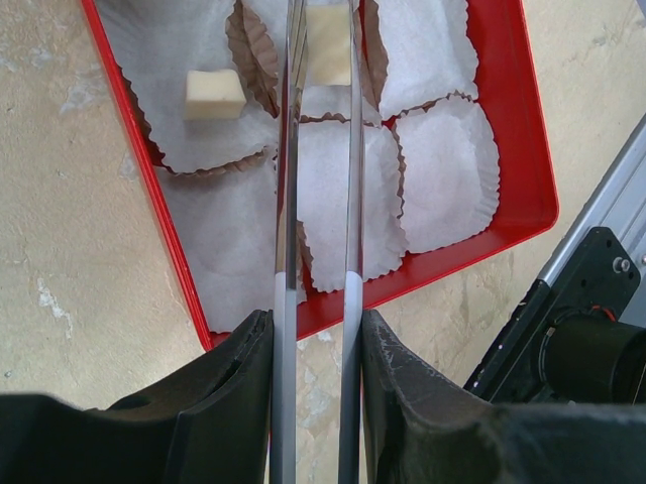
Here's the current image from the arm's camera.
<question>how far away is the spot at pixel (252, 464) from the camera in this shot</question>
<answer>92 mm.</answer>
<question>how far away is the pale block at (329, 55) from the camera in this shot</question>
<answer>163 mm.</answer>
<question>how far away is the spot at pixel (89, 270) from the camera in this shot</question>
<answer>207 mm.</answer>
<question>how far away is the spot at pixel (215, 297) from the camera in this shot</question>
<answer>216 mm.</answer>
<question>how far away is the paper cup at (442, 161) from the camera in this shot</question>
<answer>266 mm.</answer>
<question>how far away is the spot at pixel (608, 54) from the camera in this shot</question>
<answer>332 mm.</answer>
